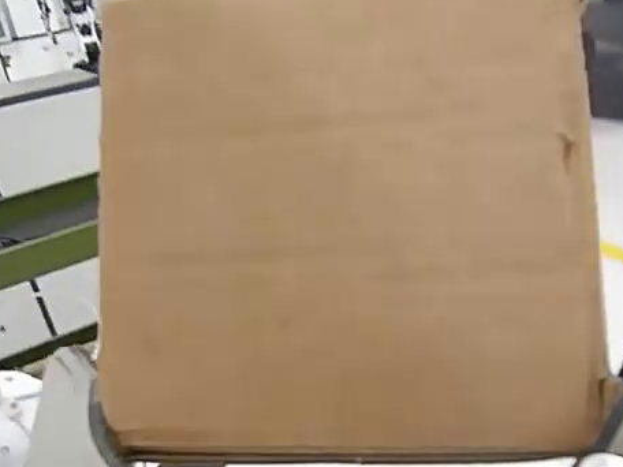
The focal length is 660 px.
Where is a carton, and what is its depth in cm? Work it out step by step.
Pixel: (342, 195)
Edge pixels: (99, 230), (596, 189)
Size in the image = √((596 − 99)² + (230 − 189)²) = 499 px
Actual size ≈ 7.7 cm
Depth = focal length × actual size / size in the image = 660 × 7.7 / 499 = 10.2 cm
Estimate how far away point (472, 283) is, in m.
0.096
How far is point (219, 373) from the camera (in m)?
0.101
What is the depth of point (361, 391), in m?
0.097
